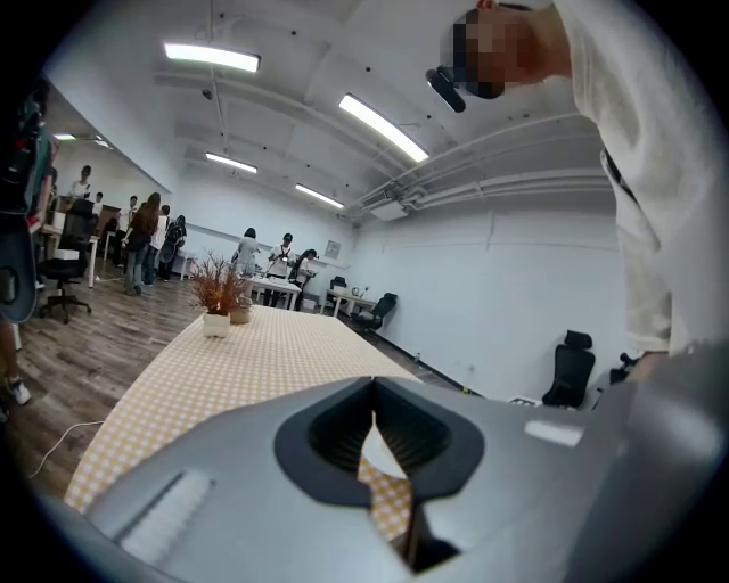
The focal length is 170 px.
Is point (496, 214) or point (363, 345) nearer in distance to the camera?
point (363, 345)

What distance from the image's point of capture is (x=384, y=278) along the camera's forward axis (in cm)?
399.0

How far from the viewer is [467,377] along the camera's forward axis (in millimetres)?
2035

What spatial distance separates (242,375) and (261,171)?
514.6 cm

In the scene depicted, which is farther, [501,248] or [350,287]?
[350,287]

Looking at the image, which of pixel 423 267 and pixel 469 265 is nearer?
pixel 469 265

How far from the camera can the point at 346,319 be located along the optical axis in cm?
451.2

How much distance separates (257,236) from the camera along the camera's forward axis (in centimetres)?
410.4

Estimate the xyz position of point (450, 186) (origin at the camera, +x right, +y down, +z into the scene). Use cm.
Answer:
(152.0, -195.3, 272.2)

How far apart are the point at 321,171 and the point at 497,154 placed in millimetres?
3454

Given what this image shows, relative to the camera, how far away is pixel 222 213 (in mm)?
3497

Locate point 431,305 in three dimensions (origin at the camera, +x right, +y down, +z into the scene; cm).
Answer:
(106.5, 24.9, 281.9)

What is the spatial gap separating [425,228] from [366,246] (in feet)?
6.888

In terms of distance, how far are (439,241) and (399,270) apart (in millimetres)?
1042

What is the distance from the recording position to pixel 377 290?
13.399 ft

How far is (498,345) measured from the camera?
1.829 m

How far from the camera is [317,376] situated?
0.459 metres

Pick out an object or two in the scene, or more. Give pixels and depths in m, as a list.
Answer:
- potted dried plant (218, 300): 0.433 m
